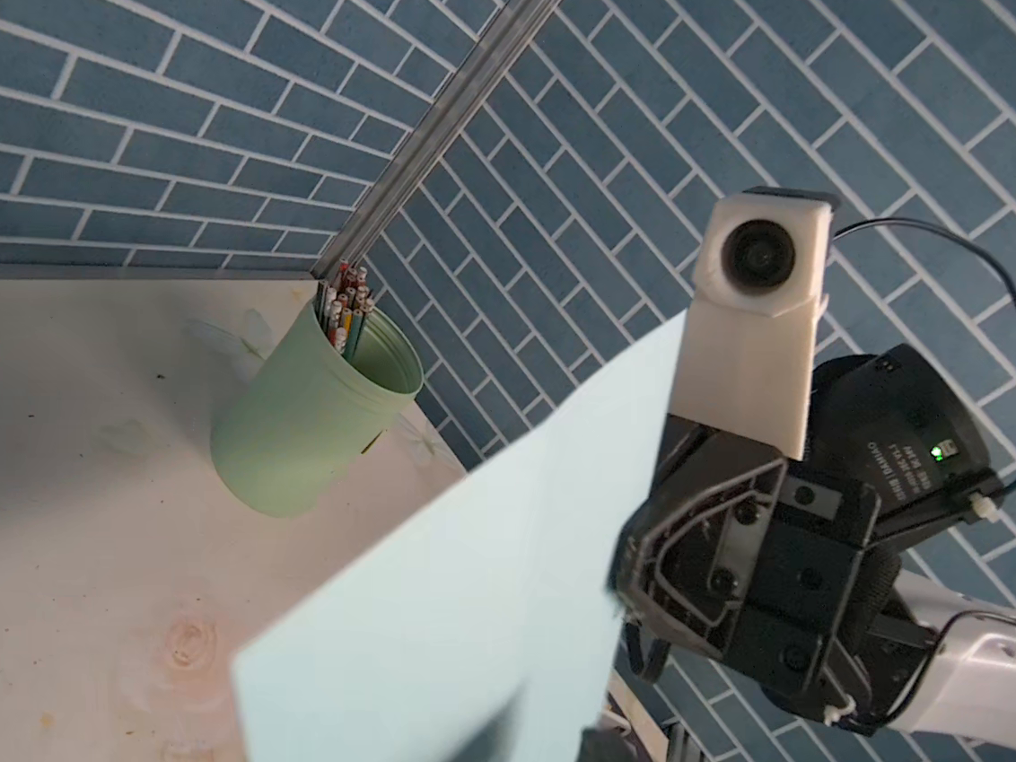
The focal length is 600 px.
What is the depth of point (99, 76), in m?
0.42
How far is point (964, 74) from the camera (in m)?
0.53
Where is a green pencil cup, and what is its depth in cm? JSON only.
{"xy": [317, 407], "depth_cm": 44.1}
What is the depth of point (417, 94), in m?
0.69
